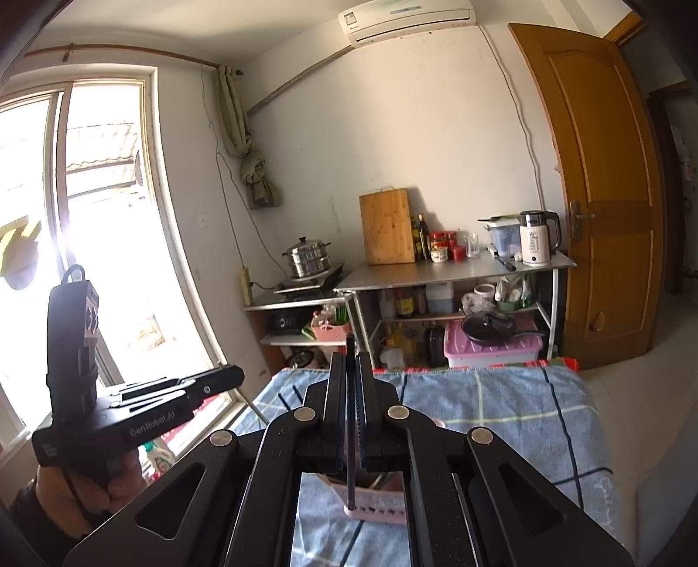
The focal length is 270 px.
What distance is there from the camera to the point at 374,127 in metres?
1.42

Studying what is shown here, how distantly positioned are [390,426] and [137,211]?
3.61 m

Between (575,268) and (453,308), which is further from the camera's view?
(453,308)

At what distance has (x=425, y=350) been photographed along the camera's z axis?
1.70 m

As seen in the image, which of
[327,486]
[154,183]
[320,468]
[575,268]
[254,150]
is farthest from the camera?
[254,150]

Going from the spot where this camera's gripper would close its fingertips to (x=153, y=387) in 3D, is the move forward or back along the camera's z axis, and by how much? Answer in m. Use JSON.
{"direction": "forward", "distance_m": 0.035}

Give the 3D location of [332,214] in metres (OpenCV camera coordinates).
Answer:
(-0.095, -0.517, 1.719)

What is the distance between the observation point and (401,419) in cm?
7.5

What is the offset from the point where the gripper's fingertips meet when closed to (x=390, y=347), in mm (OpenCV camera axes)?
(259, 291, 1439)

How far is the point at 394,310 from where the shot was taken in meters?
1.64

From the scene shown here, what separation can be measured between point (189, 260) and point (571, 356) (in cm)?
223.3

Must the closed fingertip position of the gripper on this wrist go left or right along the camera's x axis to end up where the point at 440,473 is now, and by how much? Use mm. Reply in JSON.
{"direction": "right", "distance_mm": 22}

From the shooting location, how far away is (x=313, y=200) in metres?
1.73

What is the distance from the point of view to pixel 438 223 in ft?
4.93

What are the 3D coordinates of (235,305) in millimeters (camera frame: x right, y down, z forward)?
(-688, 78, 1558)

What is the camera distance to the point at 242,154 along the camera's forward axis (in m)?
1.59

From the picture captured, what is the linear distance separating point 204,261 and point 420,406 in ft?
4.47

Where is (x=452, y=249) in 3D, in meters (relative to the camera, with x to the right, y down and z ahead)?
(0.600, -0.249, 1.439)

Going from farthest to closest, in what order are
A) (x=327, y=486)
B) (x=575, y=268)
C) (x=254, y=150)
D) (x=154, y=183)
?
1. (x=254, y=150)
2. (x=154, y=183)
3. (x=575, y=268)
4. (x=327, y=486)

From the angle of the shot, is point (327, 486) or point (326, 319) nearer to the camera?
point (327, 486)

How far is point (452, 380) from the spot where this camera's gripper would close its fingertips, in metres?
0.50

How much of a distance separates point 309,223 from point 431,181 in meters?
0.85

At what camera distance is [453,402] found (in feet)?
1.59

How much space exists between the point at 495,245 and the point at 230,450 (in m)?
1.50

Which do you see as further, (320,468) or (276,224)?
(276,224)

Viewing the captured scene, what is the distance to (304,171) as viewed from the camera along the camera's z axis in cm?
167.3

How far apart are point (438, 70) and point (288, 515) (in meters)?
1.85
